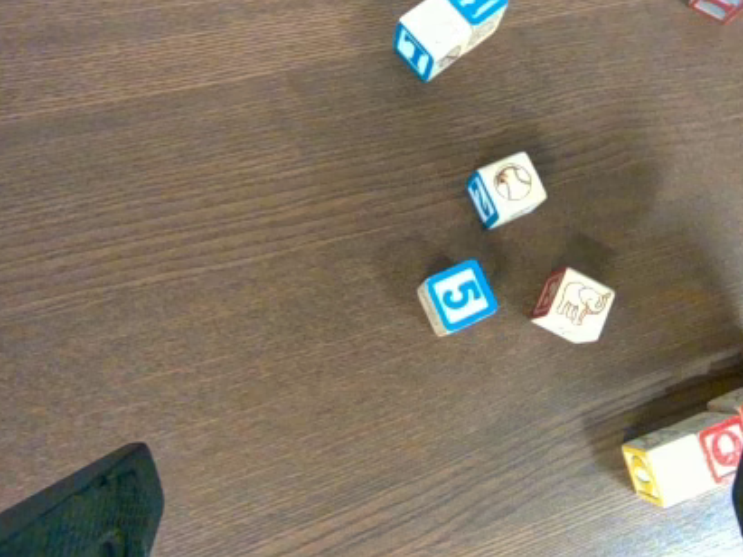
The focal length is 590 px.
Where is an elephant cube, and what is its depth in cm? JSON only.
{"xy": [572, 308], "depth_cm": 31.4}
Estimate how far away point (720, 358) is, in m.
0.359
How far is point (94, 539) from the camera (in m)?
0.078
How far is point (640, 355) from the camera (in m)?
0.349
